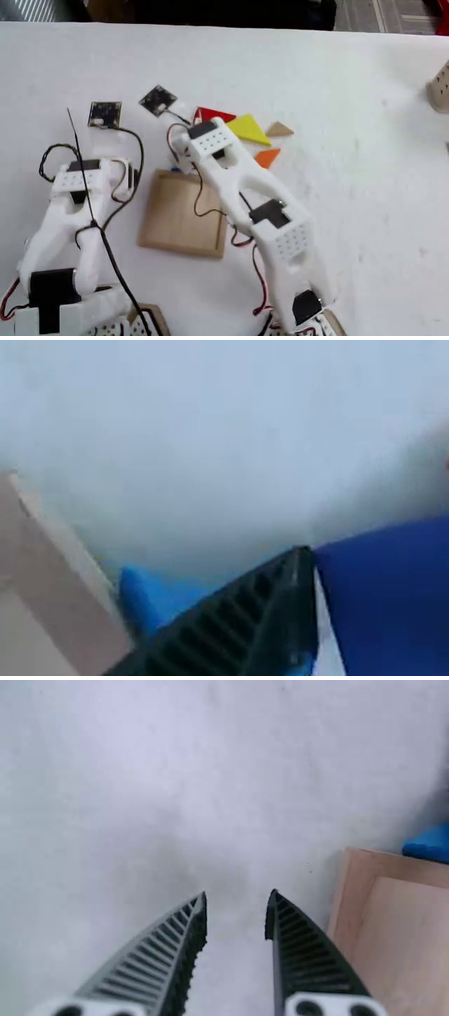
Okay, the surface at column 64, row 671 versus the dark blue triangle near column 444, row 611: which one's closer to the camera?

the dark blue triangle near column 444, row 611

Depth to the surface at column 5, row 514, please. (Unit: inches) A rough figure will do.

approx. 5 inches

I'd like the distance from the camera to the surface at column 351, row 467. (Unit: inches) A rough figure will do.

approx. 5 inches

Compute the depth of the surface at column 15, row 381 in camera coordinates. (Unit: inches) A rough figure will do.

approx. 5 inches

How far into the scene is the surface at column 251, row 423, counting from the camera (inches)? A rough figure will do.

approx. 5 inches

What is the distance between the camera and the surface at column 331, row 660 (inches)? A rough figure will do.

approx. 5 inches

